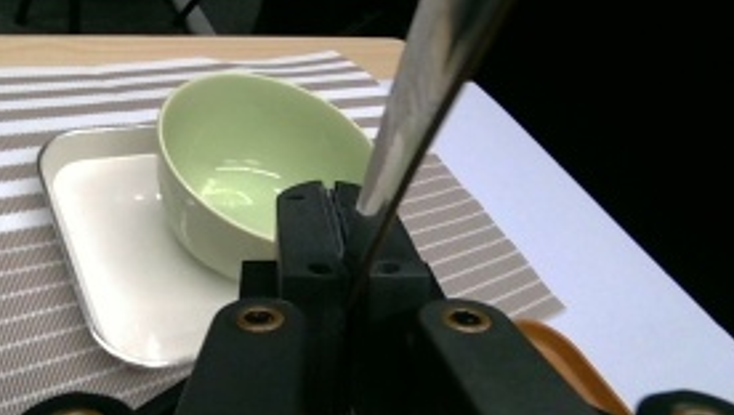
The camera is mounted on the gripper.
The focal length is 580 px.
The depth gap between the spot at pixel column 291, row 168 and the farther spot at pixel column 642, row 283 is 0.13 m.
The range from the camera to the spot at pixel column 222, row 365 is 0.06 m.
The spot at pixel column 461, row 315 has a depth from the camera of 0.08 m.
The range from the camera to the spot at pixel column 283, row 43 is 0.53 m.
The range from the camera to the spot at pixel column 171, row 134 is 0.28 m.
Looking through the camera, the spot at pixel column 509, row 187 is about 0.49 m away.
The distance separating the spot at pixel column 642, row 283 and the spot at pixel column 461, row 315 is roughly 0.44 m.
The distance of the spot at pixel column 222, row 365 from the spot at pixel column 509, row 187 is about 0.44 m.
